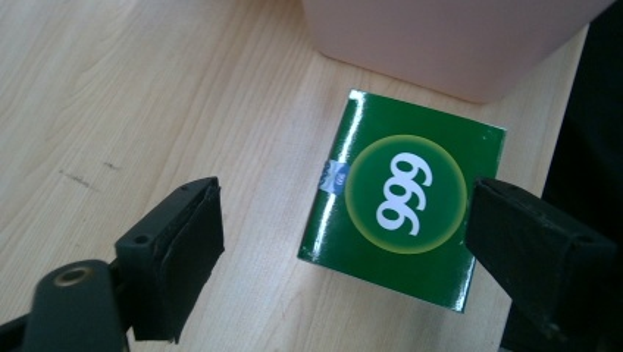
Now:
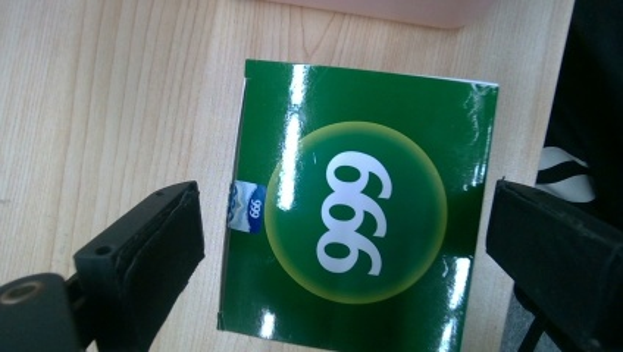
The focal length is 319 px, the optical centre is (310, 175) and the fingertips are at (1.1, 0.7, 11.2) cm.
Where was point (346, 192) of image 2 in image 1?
[402, 177]
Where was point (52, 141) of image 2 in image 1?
[166, 131]
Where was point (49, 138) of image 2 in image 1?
[165, 128]
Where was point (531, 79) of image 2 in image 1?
[533, 148]
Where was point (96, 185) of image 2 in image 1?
[190, 168]
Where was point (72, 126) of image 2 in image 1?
[185, 123]
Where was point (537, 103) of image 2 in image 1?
[537, 165]
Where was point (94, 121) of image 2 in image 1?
[202, 122]
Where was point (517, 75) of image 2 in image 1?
[524, 142]
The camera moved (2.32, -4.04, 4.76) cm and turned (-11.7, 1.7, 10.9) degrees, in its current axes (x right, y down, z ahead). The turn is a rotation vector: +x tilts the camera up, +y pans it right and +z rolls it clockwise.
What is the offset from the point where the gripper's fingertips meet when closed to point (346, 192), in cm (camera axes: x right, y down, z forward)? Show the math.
Match in image 1: (402, 177)
Lens distortion: small
With the camera's turn undone = (402, 177) rotated by (11.7, -1.7, -10.9) degrees = (386, 95)
Parallax in y = 95 − 192 = -97 px
Pixels from centre = 95 − 175 = -80 px
Depth = (focal length × move down − pixels from centre × move ahead) ÷ parallax = (319 × (-4.04) − (-80) × 4.76) ÷ (-97) = (-1288.76 − (-380.8)) ÷ (-97) = -907.96 ÷ (-97) = 9.4 cm
Right of the camera = (x − centre x) × depth ÷ focal length = (346 − 310) × 9.4 ÷ 319 = 1.1 cm
Down from the camera = (y − centre y) × depth ÷ focal length = (192 − 175) × 9.4 ÷ 319 = 0.5 cm
Offset = (right, down, depth) − fingertips = (1.1, 0.5, 9.4) − (1.1, 0.7, 11.2) = (0.0, -0.2, -1.8) cm
Would closing now pinch that exact spot? yes
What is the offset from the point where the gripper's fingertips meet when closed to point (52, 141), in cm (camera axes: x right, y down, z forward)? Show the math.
Match in image 1: (166, 131)
Lens distortion: small
With the camera's turn undone = (166, 131) rotated by (11.7, -1.7, -10.9) degrees = (136, 92)
Parallax in x = 136 − 52 = 84 px
Pixels from centre = 136 − 310 = -174 px
Depth = (focal length × move right − pixels from centre × move ahead) ÷ parallax = (319 × 2.32 − (-174) × 4.76) ÷ 84 = (740.08 − (-828.24)) ÷ 84 = 1568.32 ÷ 84 = 18.7 cm
Right of the camera ≈ -15.3 cm
Down from the camera ≈ -2.0 cm
Offset = (right, down, depth) − fingertips = (-15.3, -2.0, 18.7) − (1.1, 0.7, 11.2) = (-16.4, -2.7, 7.5) cm
Would closing now pinch that exact spot? no
